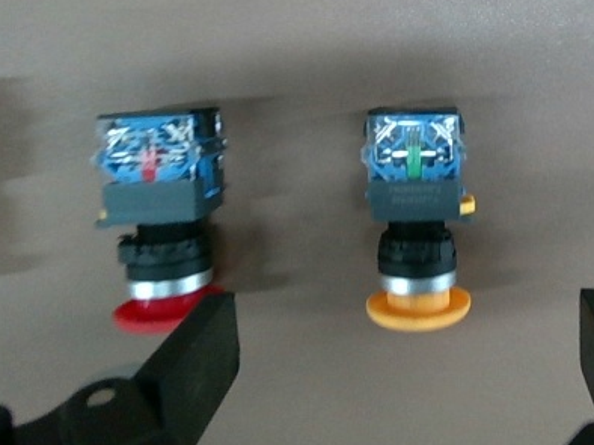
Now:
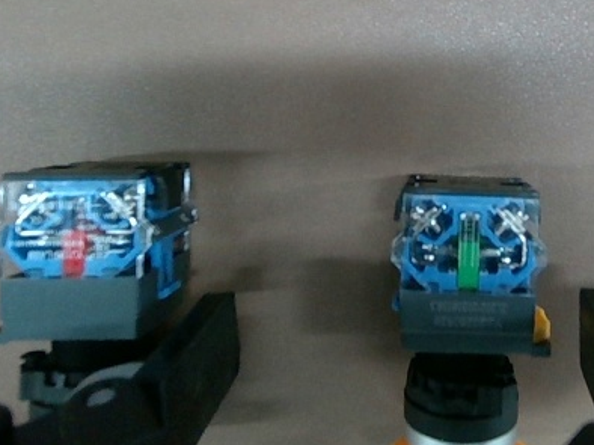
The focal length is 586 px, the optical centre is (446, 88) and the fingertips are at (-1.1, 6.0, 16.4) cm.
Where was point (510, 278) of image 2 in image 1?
[443, 169]
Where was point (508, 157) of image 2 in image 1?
[446, 92]
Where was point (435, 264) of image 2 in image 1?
[392, 162]
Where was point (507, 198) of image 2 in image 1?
[438, 115]
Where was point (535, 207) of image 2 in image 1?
[458, 120]
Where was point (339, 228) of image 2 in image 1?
[328, 147]
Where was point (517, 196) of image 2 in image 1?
[445, 114]
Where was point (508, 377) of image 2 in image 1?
[445, 235]
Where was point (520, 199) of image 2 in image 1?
[447, 116]
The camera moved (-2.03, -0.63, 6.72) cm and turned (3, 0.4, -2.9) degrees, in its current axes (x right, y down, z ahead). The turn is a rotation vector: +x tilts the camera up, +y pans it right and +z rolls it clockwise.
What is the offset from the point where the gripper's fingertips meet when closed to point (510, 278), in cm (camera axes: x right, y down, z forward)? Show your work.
Match in image 1: (443, 169)
Lens distortion: small
Corrected for the turn = (443, 169) rotated by (-3, -0.4, 2.9) degrees = (434, 200)
Disparity in y = 200 - 278 = -78 px
Pixels from centre = 200 - 88 = 112 px
Depth = (focal length * move down - pixels from centre * move ahead) / disparity = (586 * (-0.63) - 112 * 6.72) / (-78) = (-369.18 - 752.64) / (-78) = -1121.82 / (-78) = 14.4 cm
Right of the camera = (x - centre x) * depth / focal length = (510 - 446) * 14.4 / 586 = 1.6 cm
Down from the camera = (y - centre y) * depth / focal length = (278 - 88) * 14.4 / 586 = 4.7 cm
Offset = (right, down, depth) - fingertips = (1.6, 4.7, 14.4) - (-1.1, 6.0, 16.4) = (2.7, -1.3, -2.0) cm
Would closing now pinch that exact spot? maybe
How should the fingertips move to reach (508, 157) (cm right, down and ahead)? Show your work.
Match in image 1: (446, 92)
Lens distortion: small
Corrected for the turn = (446, 92) rotated by (-3, -0.4, 2.9) degrees = (441, 123)
Disparity in x = 441 - 508 = -67 px
Pixels from centre = 441 - 446 = -5 px
Depth = (focal length * move right - pixels from centre * move ahead) / disparity = (586 * (-2.03) - (-5) * 6.72) / (-67) = (-1189.58 - (-33.6)) / (-67) = -1155.98 / (-67) = 17.3 cm
Right of the camera = (x - centre x) * depth / focal length = (508 - 446) * 17.3 / 586 = 1.8 cm
Down from the camera = (y - centre y) * depth / focal length = (157 - 88) * 17.3 / 586 = 2.0 cm
Offset = (right, down, depth) - fingertips = (1.8, 2.0, 17.3) - (-1.1, 6.0, 16.4) = (2.9, -4.0, 0.9) cm
Would closing now pinch that exact spot? no
